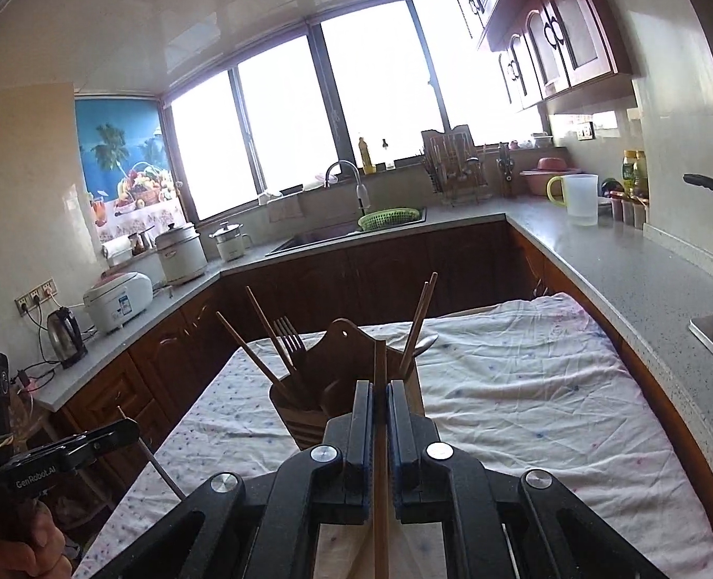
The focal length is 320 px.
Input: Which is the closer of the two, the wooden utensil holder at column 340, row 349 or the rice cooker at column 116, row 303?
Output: wooden utensil holder
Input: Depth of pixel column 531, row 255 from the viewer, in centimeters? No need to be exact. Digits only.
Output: 91
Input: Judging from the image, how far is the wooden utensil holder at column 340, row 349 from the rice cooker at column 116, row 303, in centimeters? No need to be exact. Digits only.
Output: 120
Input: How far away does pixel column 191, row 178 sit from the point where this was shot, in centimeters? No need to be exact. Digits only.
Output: 202
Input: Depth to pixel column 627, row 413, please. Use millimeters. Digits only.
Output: 261
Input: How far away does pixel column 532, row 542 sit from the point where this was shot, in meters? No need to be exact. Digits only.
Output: 0.05
